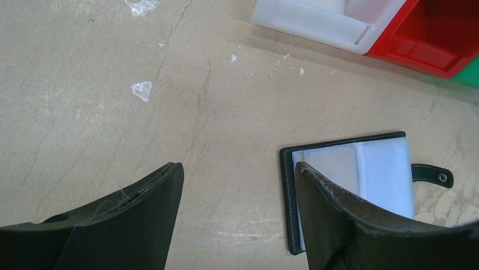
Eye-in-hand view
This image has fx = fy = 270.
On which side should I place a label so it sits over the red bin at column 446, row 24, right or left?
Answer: Right
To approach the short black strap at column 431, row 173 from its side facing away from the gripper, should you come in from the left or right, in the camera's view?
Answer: Right
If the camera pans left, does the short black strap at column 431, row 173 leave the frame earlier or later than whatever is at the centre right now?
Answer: Earlier
